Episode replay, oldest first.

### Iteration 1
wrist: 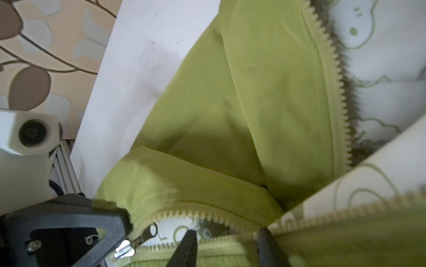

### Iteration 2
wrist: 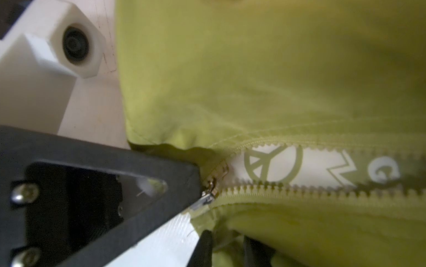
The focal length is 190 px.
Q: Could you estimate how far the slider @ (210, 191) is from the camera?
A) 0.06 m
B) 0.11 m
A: B
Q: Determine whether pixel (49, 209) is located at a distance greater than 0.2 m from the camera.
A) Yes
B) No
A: B
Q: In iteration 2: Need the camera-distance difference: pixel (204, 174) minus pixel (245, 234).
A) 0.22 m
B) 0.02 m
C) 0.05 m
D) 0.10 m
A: B
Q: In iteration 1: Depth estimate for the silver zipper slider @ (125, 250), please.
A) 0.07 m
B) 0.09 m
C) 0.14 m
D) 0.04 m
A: C
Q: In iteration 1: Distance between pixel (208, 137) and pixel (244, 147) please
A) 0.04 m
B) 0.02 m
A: A
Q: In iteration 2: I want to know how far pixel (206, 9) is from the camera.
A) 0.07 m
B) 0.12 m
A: A
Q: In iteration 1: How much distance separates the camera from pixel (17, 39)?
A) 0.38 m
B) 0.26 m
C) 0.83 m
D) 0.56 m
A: A
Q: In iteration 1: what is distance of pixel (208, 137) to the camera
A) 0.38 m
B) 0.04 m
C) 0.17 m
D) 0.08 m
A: C
